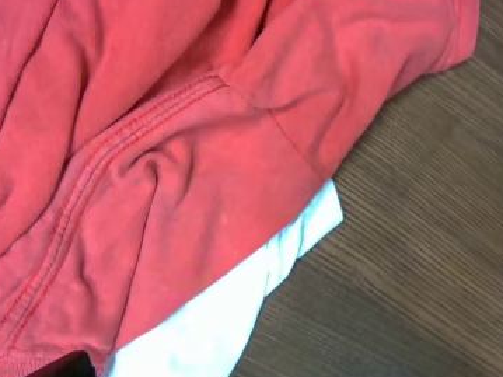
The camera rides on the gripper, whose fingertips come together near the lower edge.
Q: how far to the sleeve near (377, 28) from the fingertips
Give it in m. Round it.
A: ~0.15 m
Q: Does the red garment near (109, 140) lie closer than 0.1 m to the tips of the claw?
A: nope
